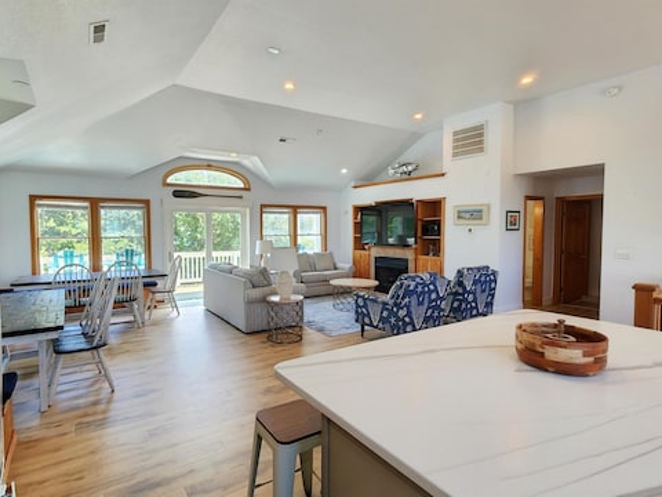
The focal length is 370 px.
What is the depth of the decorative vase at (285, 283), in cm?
477.3
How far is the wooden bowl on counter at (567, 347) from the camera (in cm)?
132.4
